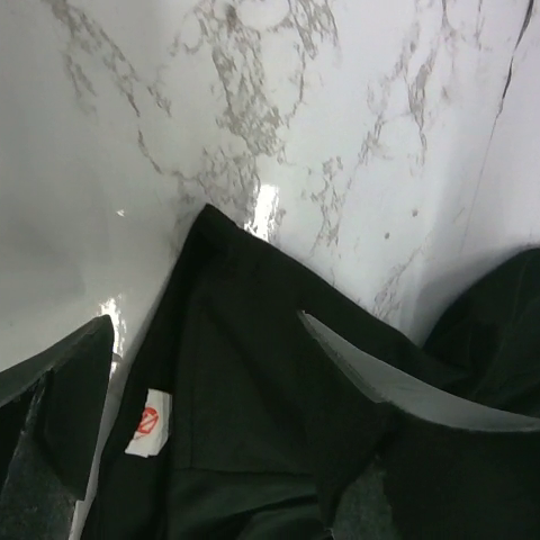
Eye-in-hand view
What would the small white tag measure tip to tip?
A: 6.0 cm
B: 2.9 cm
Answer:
B
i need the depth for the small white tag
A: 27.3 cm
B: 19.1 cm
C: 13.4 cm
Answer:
B
